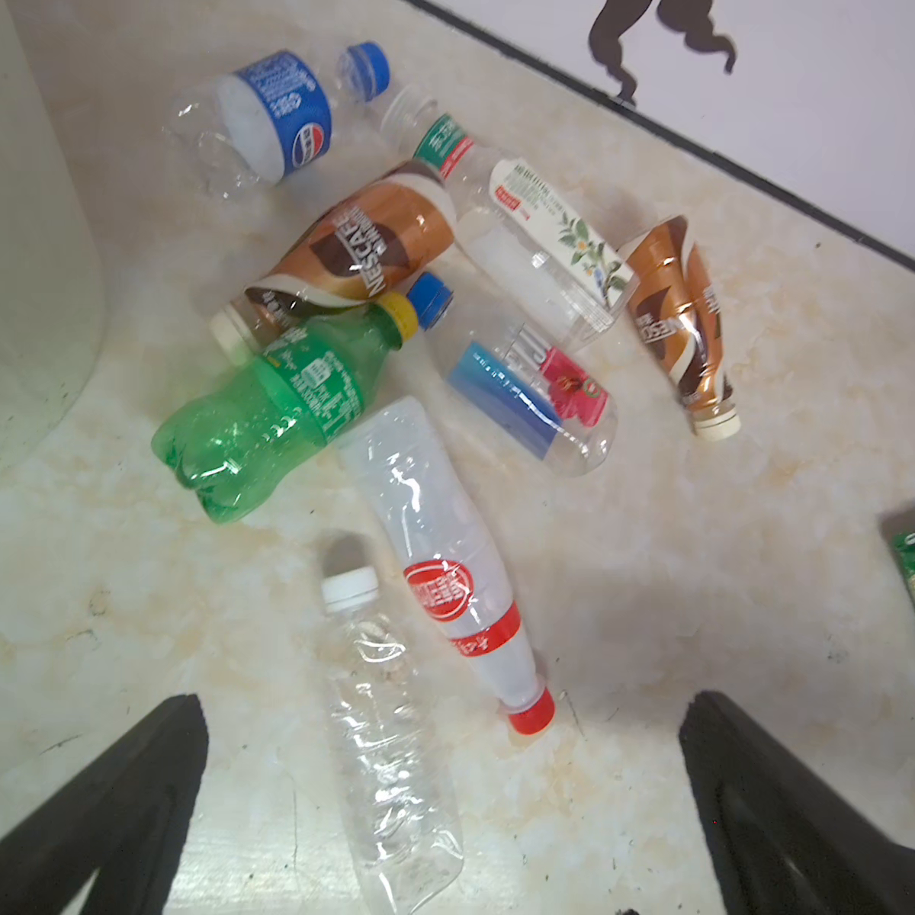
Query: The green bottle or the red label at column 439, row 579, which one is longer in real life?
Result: The green bottle
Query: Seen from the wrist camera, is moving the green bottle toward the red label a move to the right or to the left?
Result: Right
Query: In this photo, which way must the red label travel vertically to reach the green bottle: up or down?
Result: Up
